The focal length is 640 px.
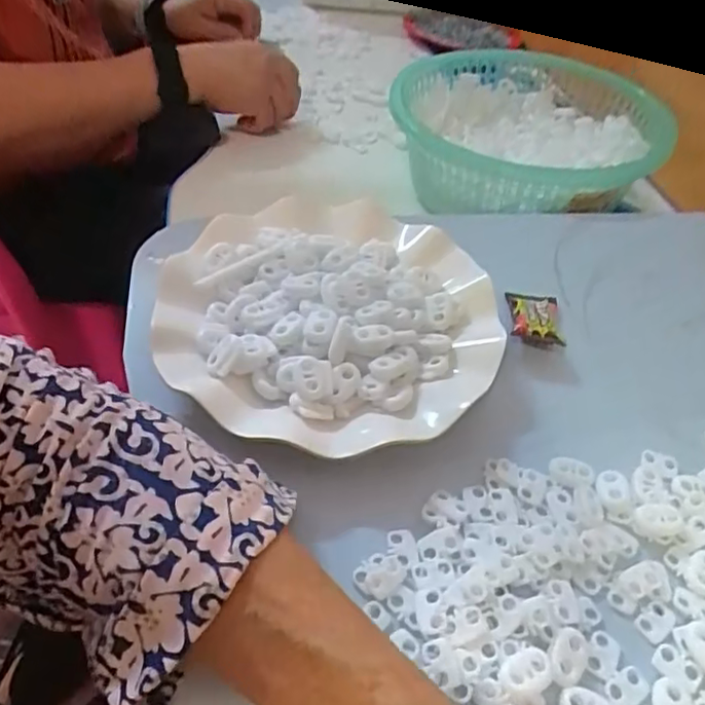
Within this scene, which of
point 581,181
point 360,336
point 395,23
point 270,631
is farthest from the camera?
point 395,23

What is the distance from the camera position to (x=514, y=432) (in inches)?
12.70

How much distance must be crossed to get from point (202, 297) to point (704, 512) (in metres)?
0.275

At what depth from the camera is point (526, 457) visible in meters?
0.318

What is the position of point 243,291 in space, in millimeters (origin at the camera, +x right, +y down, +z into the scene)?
(-61, -34, 355)

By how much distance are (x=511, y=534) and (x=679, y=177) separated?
1.613ft

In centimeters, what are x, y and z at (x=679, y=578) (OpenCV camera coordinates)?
(14.5, 10.0, 28.2)

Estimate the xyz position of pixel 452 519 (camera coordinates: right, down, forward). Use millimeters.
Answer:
(45, 76, 289)

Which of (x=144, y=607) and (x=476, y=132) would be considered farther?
(x=476, y=132)

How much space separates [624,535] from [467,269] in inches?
6.71

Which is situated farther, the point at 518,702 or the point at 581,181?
the point at 581,181

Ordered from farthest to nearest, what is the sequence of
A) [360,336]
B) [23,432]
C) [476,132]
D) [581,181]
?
[476,132]
[581,181]
[360,336]
[23,432]

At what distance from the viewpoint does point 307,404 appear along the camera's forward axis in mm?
304

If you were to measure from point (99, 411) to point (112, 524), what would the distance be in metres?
0.046

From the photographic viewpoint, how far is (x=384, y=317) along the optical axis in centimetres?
33.8

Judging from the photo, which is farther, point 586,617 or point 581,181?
point 581,181

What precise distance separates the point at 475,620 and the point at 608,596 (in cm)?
6.5

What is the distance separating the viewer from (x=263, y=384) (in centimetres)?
31.7

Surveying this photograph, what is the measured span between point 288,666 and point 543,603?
0.381 ft

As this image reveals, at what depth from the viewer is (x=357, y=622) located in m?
0.213

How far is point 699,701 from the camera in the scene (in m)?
0.248

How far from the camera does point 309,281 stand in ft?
1.180

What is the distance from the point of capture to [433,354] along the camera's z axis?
34.1cm
